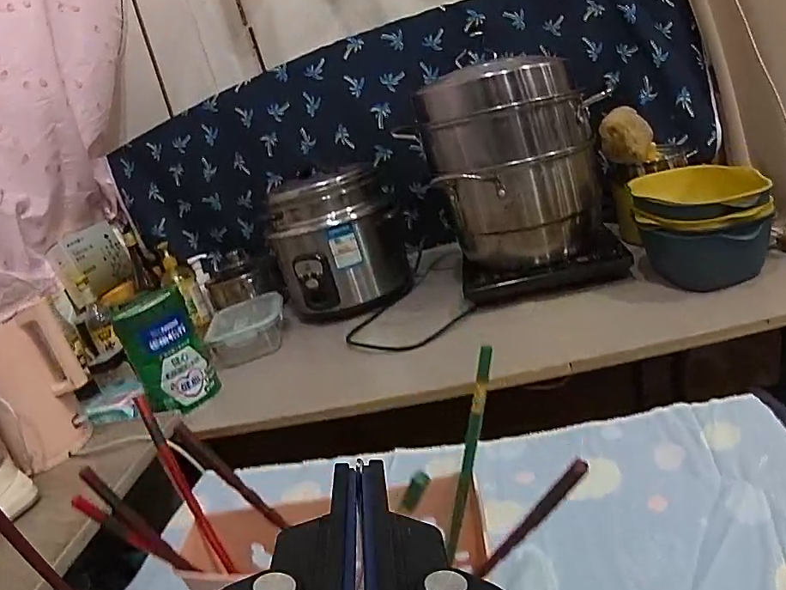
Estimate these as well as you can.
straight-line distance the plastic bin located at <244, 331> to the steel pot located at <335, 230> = 239 mm
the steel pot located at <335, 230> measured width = 245 mm
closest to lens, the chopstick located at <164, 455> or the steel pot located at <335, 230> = the chopstick
